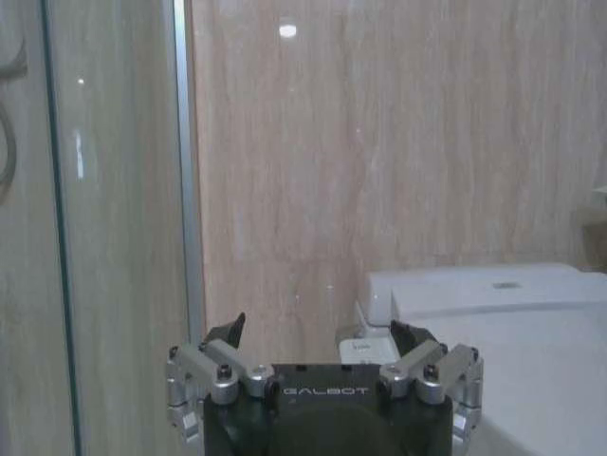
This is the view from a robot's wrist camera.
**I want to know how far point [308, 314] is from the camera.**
0.78m.

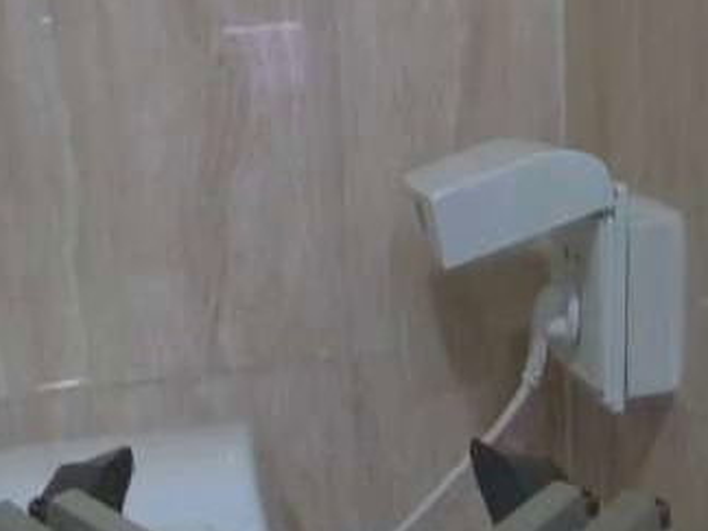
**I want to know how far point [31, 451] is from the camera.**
0.47m.

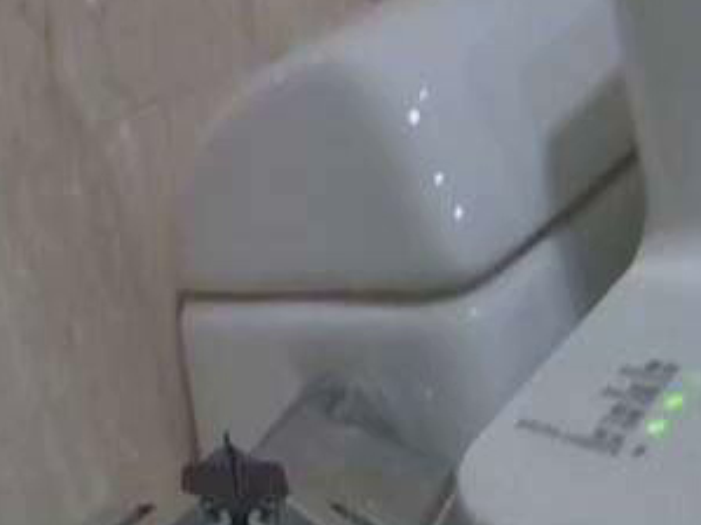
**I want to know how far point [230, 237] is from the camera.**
0.30m.

